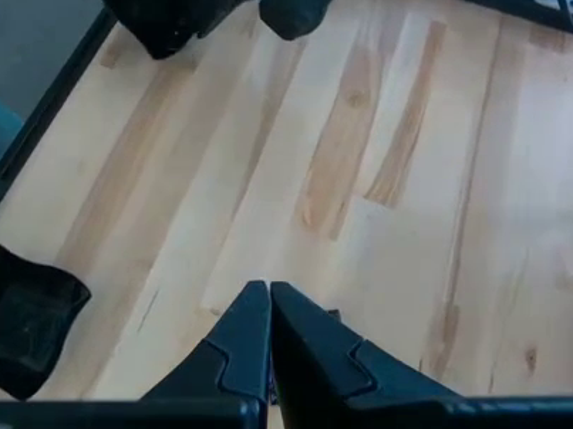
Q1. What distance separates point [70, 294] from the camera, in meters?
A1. 0.315 meters.

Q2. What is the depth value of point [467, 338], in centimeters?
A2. 38.0 centimeters.

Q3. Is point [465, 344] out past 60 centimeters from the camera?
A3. Nope.

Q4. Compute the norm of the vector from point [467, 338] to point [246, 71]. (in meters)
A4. 0.309 meters.

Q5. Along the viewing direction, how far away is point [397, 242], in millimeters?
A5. 405 millimeters.

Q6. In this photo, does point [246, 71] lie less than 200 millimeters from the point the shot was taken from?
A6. Nope.

